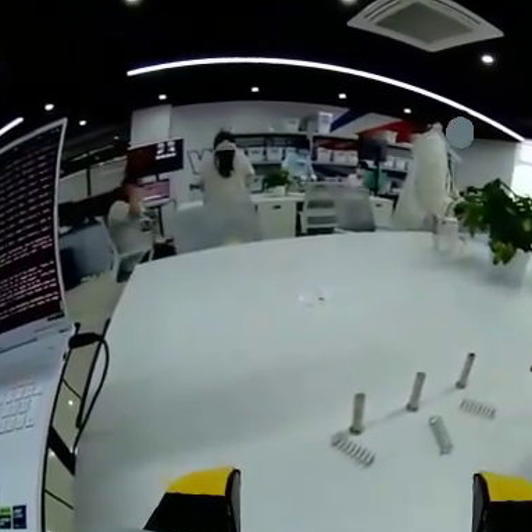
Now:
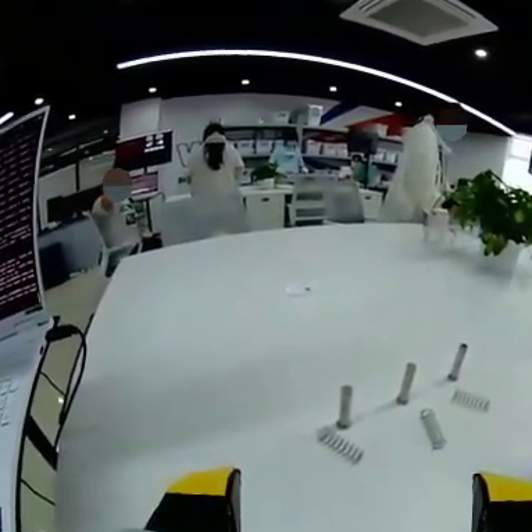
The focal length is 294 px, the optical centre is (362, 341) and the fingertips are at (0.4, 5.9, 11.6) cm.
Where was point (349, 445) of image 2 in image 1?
[361, 449]
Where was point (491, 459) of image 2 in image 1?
[495, 462]
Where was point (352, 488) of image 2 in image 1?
[361, 492]
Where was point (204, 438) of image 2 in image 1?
[219, 442]
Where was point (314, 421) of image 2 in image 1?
[328, 427]
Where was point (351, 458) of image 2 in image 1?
[363, 462]
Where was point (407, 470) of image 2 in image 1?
[415, 475]
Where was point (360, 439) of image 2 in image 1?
[372, 444]
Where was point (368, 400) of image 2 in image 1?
[379, 407]
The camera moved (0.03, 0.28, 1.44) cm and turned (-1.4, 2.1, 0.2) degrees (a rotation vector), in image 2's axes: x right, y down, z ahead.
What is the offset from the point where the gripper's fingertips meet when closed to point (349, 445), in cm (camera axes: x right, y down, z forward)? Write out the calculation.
In image 1: (361, 449)
Lens distortion: small
With the camera's turn undone = (361, 449) rotated by (1.4, -2.1, -0.2) degrees = (351, 441)
Parallax in y = 441 - 445 = -4 px, too small to triangulate
Depth ≈ 30.5 cm
Right of the camera ≈ -1.4 cm
Down from the camera ≈ 11.2 cm
Offset = (right, down, depth) - fingertips = (-1.4, 11.2, 30.5) - (0.4, 5.9, 11.6) = (-1.8, 5.3, 18.9) cm
Between the fingers? no
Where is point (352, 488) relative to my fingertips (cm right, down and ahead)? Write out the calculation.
In image 1: (361, 492)
Lens distortion: too large to triangulate
Depth ≈ 26.1 cm
Right of the camera ≈ -1.0 cm
Down from the camera ≈ 14.3 cm
Offset = (right, down, depth) - fingertips = (-1.0, 14.3, 26.1) - (0.4, 5.9, 11.6) = (-1.4, 8.4, 14.5) cm
Between the fingers? no
